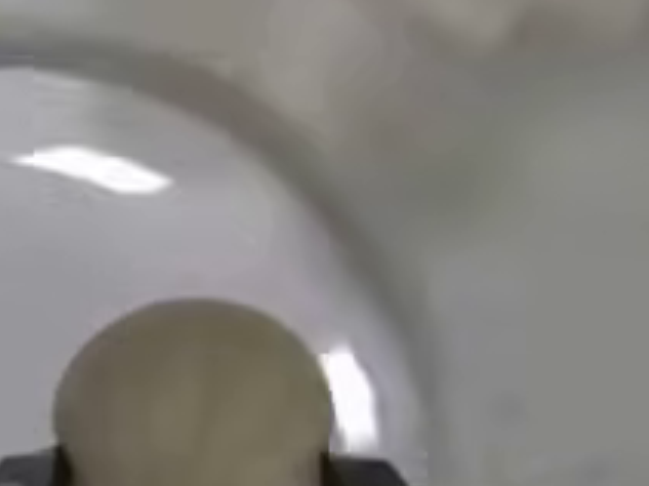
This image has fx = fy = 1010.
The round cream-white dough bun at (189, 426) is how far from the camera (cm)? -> 21.4 cm
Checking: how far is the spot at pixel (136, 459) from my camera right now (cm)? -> 21.0 cm
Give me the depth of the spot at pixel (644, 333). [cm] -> 44.5 cm
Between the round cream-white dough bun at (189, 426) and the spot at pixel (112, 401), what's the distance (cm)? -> 1.8 cm
